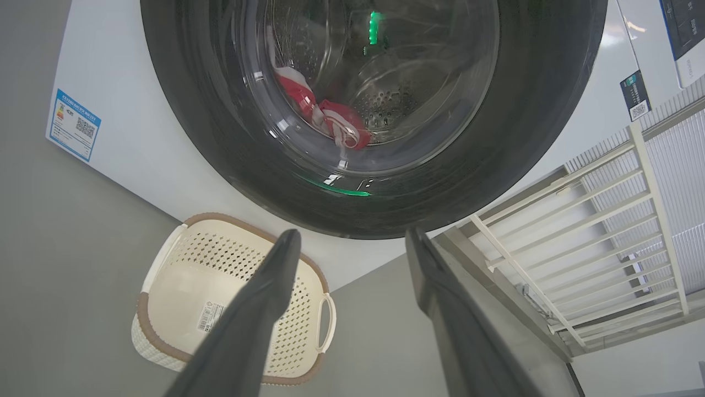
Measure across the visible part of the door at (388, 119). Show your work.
Real size ≈ 47.3 cm
Opposite edges: (178, 119), (568, 119)
Size in the image = 568 − 178 = 390 px
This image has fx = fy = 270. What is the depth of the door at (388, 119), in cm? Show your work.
Depth = focal length × real size ÷ size in the image = 270 × 47.3 ÷ 390 = 32.7 cm
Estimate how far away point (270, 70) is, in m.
0.39
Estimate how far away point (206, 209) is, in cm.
48.6
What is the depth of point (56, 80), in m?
0.36
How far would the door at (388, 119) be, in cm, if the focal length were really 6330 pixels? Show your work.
Depth = focal length × real size ÷ size in the image = 6330 × 47.3 ÷ 390 = 767.7 cm
